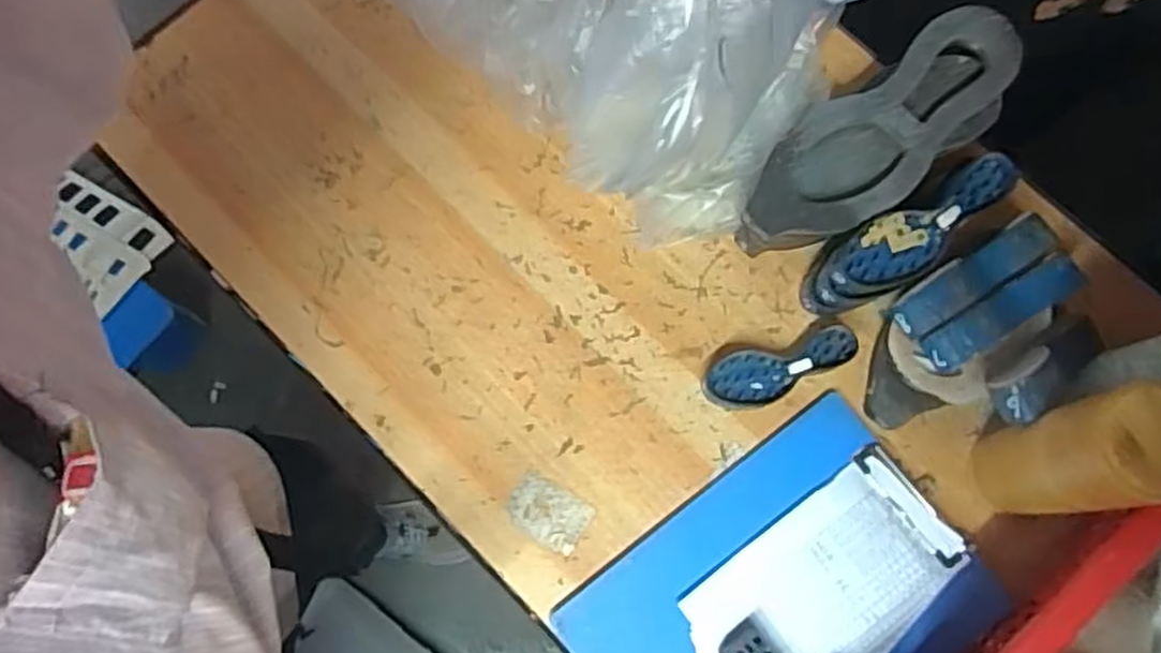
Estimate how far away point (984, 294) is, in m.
0.625
